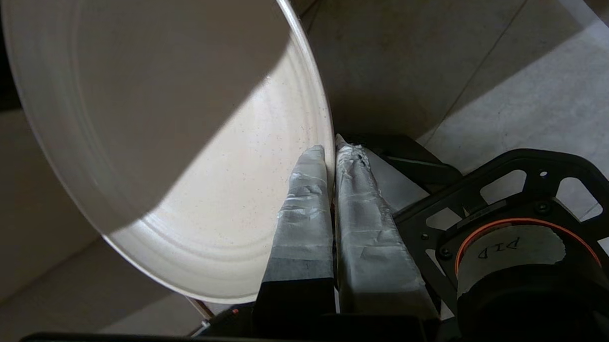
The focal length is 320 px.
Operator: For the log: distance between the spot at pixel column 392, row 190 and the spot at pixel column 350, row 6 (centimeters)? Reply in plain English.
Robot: That's roughly 38.3 cm.
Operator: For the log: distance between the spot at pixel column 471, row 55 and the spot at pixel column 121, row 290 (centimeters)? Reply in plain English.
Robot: That's roughly 117.3 cm.
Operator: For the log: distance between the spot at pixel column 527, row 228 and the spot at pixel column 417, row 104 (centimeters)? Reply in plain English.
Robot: That's roughly 49.2 cm.
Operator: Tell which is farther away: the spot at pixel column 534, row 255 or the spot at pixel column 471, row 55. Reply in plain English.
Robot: That would be the spot at pixel column 471, row 55.
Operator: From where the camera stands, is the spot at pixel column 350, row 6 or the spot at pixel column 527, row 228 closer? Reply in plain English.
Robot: The spot at pixel column 527, row 228 is closer to the camera.
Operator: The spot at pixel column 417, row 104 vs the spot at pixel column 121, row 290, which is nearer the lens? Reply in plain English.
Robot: The spot at pixel column 417, row 104 is nearer.
